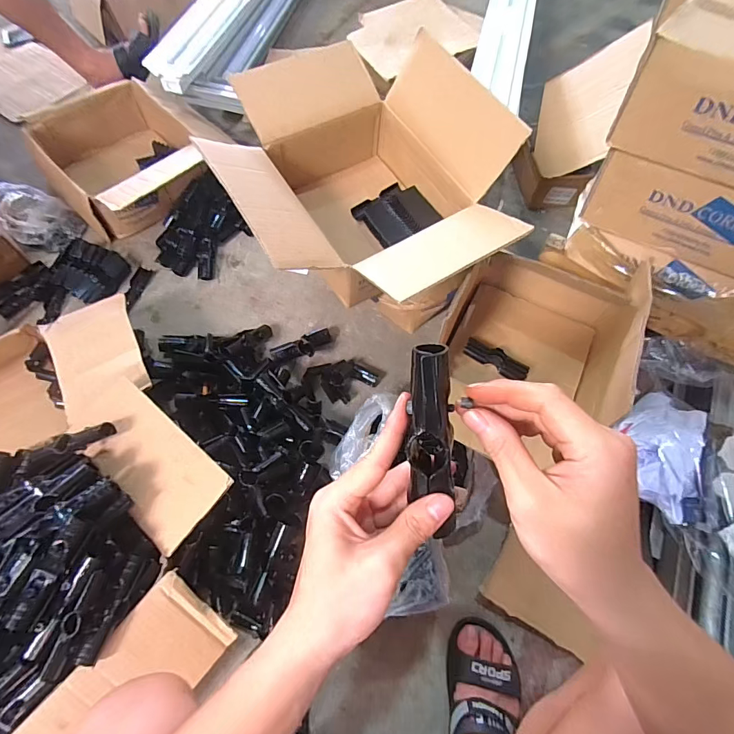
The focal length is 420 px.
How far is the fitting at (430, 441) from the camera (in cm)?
28.2
